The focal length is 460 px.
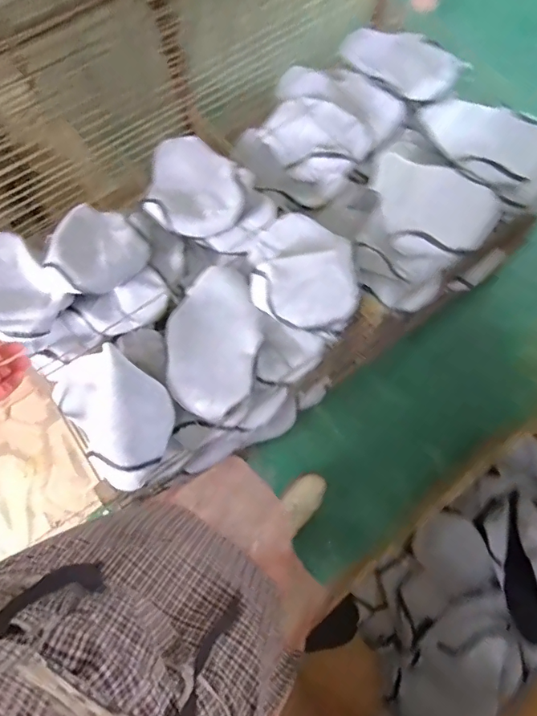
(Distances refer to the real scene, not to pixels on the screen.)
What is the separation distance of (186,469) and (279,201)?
23.21 inches

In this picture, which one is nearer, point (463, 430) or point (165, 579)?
point (165, 579)

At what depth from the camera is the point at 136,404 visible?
769 millimetres

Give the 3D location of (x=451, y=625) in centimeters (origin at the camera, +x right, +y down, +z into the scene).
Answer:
(39.5, 57.8, 100.2)

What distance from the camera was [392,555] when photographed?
1.108m

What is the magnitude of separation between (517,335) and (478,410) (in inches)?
8.93

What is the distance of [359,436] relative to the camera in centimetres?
128.8

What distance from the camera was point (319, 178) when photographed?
1010 millimetres

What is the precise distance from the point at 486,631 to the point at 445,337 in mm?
702

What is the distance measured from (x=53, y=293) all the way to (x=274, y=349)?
436 millimetres

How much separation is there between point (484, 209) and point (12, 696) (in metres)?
0.948

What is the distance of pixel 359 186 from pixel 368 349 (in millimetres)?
375

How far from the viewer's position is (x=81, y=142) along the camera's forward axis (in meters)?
1.002

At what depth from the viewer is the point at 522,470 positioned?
1068 millimetres

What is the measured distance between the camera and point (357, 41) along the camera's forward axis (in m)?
1.133

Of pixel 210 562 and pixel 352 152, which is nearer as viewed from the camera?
pixel 210 562

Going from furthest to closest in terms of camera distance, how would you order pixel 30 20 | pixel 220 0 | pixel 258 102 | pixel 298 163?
pixel 258 102 → pixel 298 163 → pixel 220 0 → pixel 30 20

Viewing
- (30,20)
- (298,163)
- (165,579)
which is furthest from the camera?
(298,163)

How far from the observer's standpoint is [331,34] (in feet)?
3.693

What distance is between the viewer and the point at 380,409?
1296 mm

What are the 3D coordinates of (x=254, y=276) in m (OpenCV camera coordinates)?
(-0.026, -0.155, 0.882)

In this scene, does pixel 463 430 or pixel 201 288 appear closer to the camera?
pixel 201 288

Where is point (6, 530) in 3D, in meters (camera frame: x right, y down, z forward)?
(-0.645, 0.423, 1.148)
